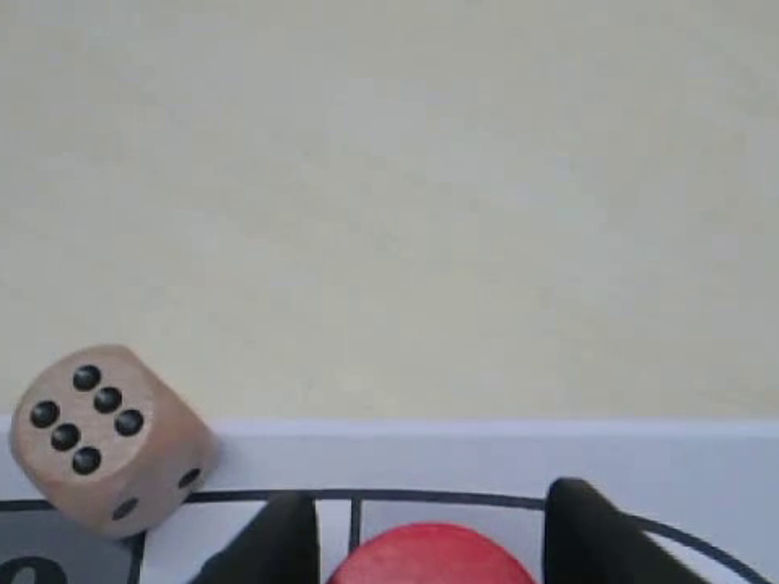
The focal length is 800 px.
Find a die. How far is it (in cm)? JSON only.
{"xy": [104, 440], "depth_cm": 14.8}
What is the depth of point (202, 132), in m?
0.211
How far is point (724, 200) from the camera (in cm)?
19.4
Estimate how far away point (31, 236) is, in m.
0.201
